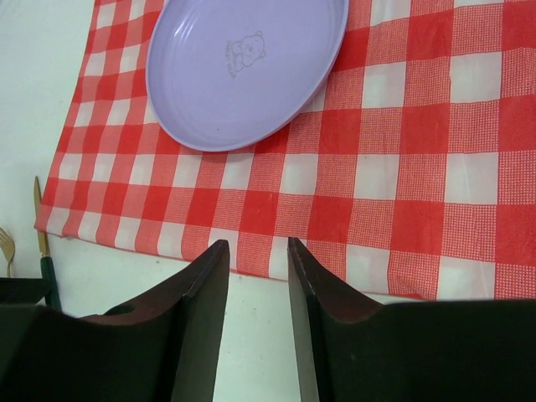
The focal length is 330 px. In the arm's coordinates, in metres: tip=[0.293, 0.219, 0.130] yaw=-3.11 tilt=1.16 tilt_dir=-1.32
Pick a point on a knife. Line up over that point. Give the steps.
Knife: at (48, 267)
Going straight down, the gripper lands at: (323, 258)
Error right in the picture ≈ -0.331 m
Error up in the picture ≈ 0.004 m
Picture right, in the arm's axes = (cos(yaw), sin(yaw)) = (cos(-3.11), sin(-3.11)) = (-1.000, -0.032)
Picture up, in the arm's axes = (-sin(yaw), cos(yaw)) = (0.032, -1.000)
Move = error right · picture right + error up · picture up = -0.331 · (-1.000, -0.032) + 0.004 · (0.032, -1.000) = (0.331, 0.007) m
Goal = tip + move = (0.293, 0.219) + (0.331, 0.007) = (0.624, 0.226) m
Length of the move = √(0.331² + 0.007²) = 0.331 m
Lined up already (within 0.02 m)? 0.331 ≥ 0.02, so no
